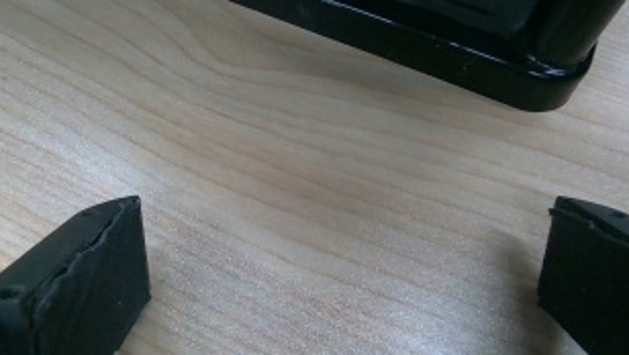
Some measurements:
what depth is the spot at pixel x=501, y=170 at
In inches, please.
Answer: ~4.5 inches
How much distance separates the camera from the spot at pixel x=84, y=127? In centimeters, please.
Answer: ~11.9 centimeters
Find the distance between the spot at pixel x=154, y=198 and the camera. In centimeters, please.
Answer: ~10.9 centimeters
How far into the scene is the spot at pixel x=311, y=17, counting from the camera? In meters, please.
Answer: ~0.132 meters
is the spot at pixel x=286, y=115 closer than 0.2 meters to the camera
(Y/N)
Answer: Y
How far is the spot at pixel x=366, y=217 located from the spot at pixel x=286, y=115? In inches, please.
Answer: ~1.4 inches
